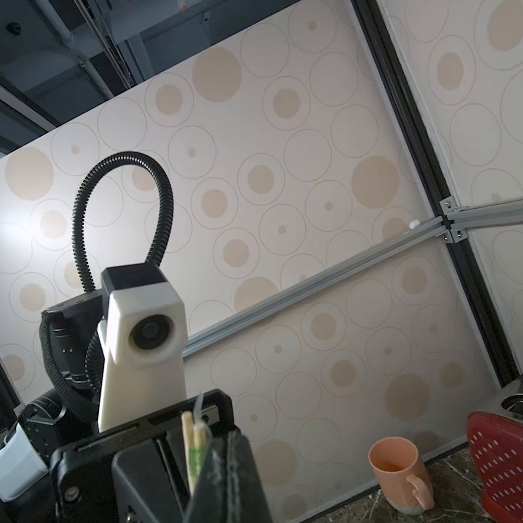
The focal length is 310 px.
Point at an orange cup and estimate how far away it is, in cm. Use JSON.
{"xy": [394, 460], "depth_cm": 61.6}
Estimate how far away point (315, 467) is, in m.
0.722
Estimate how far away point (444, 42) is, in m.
0.526
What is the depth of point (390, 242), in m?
0.666
